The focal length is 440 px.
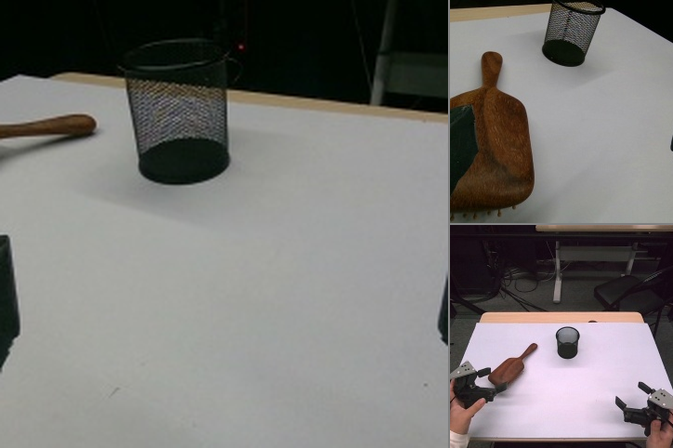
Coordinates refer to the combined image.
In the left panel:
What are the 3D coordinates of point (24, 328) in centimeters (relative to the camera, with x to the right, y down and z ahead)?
(-11.2, 5.9, 23.7)

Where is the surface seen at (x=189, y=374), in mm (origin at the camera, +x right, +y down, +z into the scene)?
(-17, 73, 211)

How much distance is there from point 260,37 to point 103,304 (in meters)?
1.97

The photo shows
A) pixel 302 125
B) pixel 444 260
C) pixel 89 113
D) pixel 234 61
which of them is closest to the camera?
pixel 444 260

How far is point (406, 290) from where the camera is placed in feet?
0.83

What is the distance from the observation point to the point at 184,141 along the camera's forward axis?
0.34 m

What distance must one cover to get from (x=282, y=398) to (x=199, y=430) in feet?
0.13

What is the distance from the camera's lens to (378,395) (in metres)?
0.20

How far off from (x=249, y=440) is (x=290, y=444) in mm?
16

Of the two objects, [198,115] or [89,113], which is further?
[89,113]

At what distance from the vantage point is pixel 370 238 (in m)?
0.29

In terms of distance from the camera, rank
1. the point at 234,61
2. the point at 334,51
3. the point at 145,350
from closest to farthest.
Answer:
the point at 145,350
the point at 334,51
the point at 234,61

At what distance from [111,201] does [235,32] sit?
1.91m

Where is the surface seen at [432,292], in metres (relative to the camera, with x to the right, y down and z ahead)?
(0.115, 0.038, 0.252)

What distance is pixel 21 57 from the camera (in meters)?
1.53

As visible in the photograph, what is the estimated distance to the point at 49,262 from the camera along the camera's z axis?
0.934 feet

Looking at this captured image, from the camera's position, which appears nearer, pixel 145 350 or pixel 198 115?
pixel 145 350

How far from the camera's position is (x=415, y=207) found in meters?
0.32

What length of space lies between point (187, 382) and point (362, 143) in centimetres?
29.2

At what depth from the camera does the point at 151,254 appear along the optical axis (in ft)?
0.95

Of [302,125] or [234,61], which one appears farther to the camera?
[234,61]

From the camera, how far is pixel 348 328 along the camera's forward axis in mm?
233

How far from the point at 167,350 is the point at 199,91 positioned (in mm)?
194
